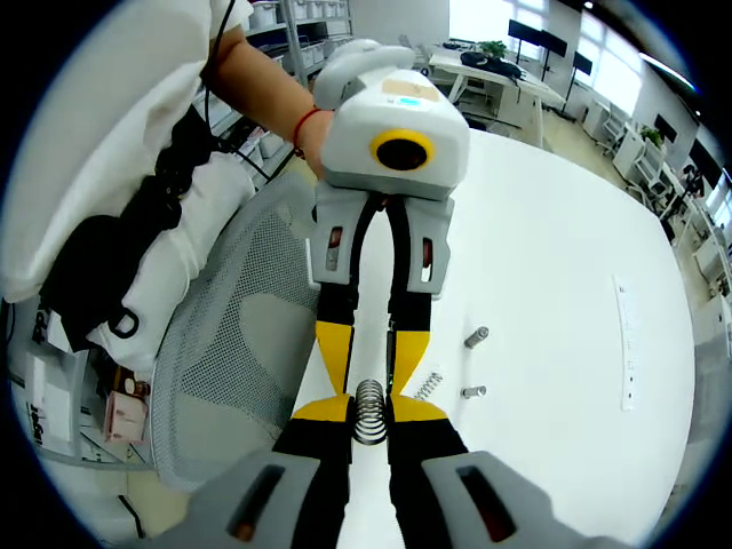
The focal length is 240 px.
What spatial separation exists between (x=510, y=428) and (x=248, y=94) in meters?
0.529

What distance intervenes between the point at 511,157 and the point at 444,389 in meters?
0.620

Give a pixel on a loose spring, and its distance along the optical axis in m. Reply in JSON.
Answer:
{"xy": [428, 386], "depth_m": 0.291}

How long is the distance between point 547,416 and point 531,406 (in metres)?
0.039

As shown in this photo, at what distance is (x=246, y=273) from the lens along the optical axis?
0.286 meters

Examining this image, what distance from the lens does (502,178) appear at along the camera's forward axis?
474 mm

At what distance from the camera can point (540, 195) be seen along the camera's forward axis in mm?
447

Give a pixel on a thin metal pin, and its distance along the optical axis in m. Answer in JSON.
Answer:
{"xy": [477, 337], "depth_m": 0.273}

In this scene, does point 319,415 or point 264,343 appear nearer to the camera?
point 319,415

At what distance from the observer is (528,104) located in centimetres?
159.3

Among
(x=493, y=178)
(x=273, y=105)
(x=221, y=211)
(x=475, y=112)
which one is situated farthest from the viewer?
(x=475, y=112)

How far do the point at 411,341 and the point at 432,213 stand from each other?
7.9 cm

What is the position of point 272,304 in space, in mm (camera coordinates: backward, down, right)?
(-320, 31, -138)

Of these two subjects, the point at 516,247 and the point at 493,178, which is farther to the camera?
the point at 493,178

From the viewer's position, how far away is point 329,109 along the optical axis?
103 mm

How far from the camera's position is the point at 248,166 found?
4.512ft

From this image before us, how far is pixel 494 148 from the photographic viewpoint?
541mm

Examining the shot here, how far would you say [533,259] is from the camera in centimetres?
36.9

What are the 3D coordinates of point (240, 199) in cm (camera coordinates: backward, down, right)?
(-26.3, -10.7, -16.6)
